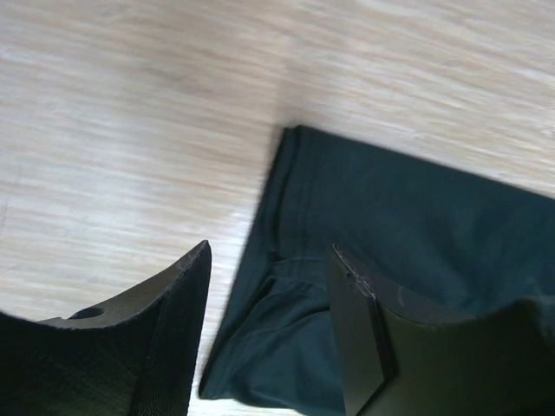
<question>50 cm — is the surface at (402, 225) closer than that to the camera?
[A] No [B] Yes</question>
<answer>B</answer>
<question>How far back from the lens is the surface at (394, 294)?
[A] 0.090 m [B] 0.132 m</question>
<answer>A</answer>
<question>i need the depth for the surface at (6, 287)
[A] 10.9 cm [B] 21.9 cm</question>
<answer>B</answer>
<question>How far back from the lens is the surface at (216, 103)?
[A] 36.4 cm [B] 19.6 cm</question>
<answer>B</answer>
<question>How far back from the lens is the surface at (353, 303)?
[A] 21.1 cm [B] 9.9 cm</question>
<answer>B</answer>
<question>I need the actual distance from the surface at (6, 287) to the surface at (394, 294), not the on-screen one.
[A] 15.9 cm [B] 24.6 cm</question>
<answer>B</answer>
